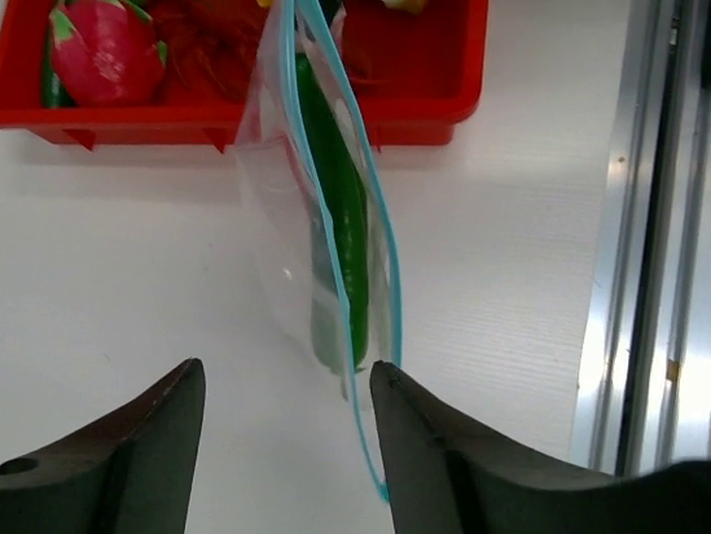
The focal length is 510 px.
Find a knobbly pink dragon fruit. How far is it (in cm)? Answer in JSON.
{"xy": [108, 56], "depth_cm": 42.3}
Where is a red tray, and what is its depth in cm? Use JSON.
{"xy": [428, 56], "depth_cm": 43.6}
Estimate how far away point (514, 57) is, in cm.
42.2
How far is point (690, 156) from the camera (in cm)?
37.5
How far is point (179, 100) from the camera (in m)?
0.490
